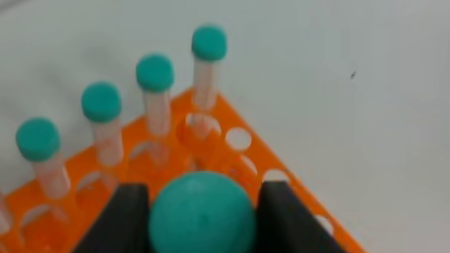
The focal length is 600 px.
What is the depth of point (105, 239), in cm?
9.7
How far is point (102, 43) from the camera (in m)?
0.487
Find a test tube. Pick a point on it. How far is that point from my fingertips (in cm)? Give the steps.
Where the fingertips would meet: at (204, 225), depth ≈ 12.4 cm
Test tube: at (201, 219), depth ≈ 11.2 cm
Ahead = object depth - fingertip depth = 11.2 - 12.4 = -1.2 cm
Right of the fingertips ≈ -0.1 cm
Down from the fingertips ≈ -0.4 cm
Total distance = √(ahead² + right² + down²) = √((-1.2)² + (-0.1)² + (-0.4)²) = 1.3 cm
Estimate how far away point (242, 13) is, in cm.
51.9
